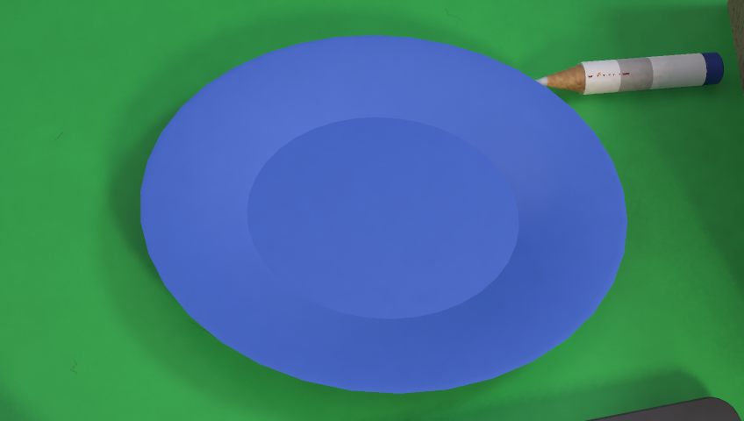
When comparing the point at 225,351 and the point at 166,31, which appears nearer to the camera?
the point at 225,351

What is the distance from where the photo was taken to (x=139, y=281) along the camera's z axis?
1.719 feet

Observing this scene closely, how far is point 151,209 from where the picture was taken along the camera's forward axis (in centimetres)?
53.0

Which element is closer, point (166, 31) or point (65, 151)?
point (65, 151)

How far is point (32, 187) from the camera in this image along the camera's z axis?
1.831 ft

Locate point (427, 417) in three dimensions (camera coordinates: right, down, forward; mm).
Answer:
(22, 82, 484)

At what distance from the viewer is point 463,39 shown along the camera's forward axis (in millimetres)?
644

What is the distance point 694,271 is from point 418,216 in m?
0.125

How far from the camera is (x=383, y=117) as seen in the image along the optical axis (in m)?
0.594

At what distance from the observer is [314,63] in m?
0.603

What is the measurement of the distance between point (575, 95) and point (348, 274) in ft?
0.554

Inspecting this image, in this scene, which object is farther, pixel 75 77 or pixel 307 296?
pixel 75 77

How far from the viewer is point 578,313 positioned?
1.646 ft

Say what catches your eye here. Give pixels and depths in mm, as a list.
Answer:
- plate (383, 214): 551 mm

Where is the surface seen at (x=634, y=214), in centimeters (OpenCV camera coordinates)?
(12.2, 0.2, 56.4)

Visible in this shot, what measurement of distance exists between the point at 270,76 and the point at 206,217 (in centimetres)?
9.3

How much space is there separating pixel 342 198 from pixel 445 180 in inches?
1.95

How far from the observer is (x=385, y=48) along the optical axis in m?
0.611
